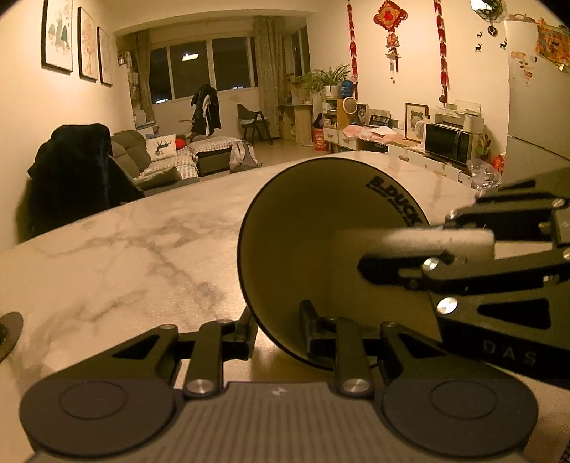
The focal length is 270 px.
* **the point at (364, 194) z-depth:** 0.16 m
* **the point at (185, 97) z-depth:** 3.66 m
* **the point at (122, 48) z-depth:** 2.37 m
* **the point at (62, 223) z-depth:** 0.78 m
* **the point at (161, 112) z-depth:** 3.58 m
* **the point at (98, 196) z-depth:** 0.85 m
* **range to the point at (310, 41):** 3.24 m
